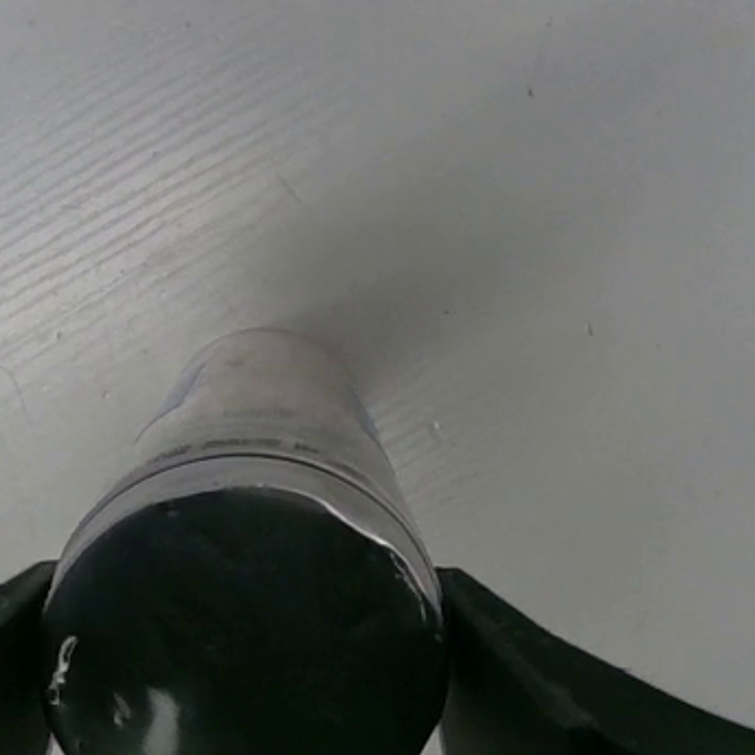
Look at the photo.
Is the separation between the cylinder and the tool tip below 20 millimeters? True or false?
false
